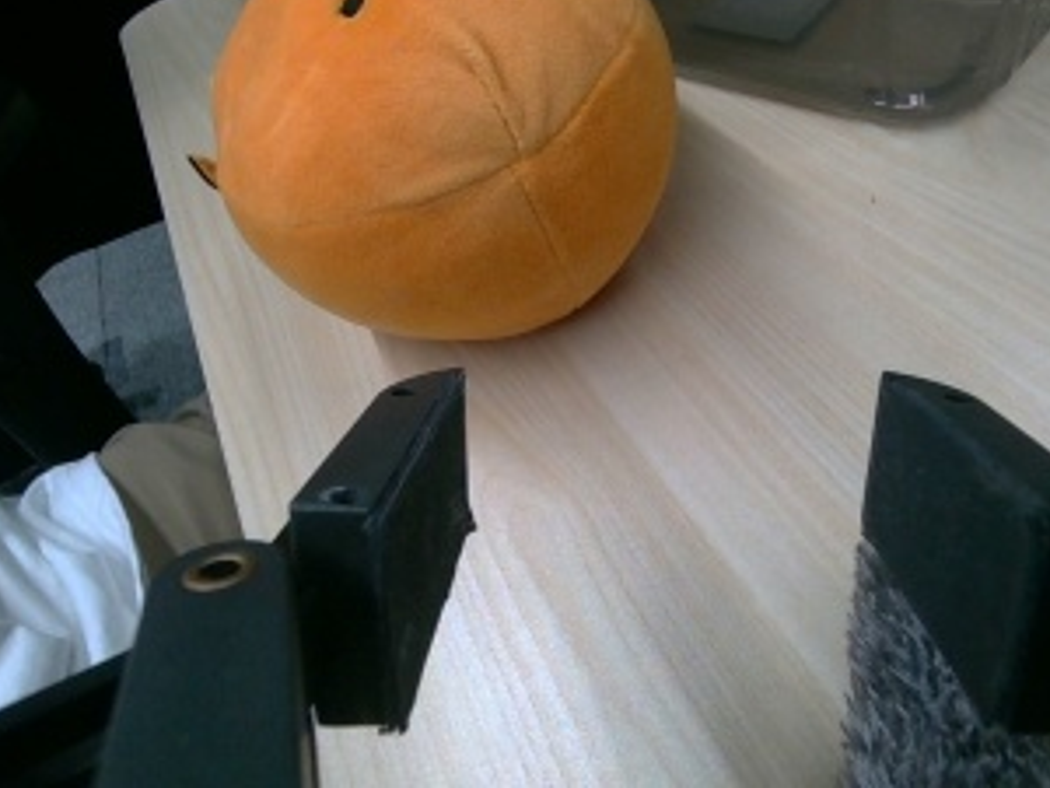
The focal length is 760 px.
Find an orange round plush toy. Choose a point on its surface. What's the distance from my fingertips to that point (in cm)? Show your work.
Where the fingertips would meet: pixel (654, 412), depth ≈ 11.2 cm
Orange round plush toy: pixel (435, 131), depth ≈ 16.0 cm
Forward = object depth - fingertip depth = 16.0 - 11.2 = 4.8 cm
Right of the fingertips ≈ -4.2 cm
Down from the fingertips ≈ -5.6 cm
Distance = √(forward² + right² + down²) = √(4.8² + (-4.2)² + (-5.6)²) = 8.5 cm
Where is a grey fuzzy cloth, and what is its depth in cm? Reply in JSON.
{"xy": [908, 698], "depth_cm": 10.7}
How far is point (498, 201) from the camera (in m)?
0.169
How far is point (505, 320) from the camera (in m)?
0.198
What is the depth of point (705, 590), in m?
0.170
